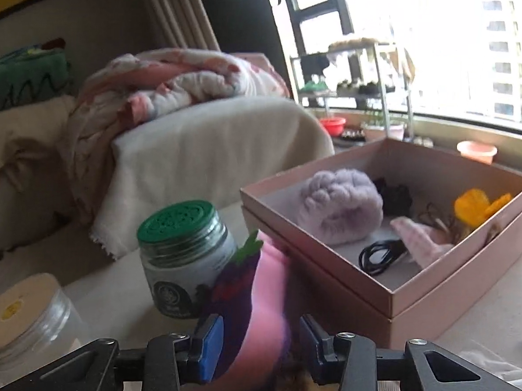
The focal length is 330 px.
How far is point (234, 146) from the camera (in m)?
0.389
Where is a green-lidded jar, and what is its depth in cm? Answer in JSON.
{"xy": [187, 246], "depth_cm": 23.0}
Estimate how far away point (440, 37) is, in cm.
169.8
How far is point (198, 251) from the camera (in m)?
0.234
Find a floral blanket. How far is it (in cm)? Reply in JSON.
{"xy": [131, 101], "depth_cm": 46.9}
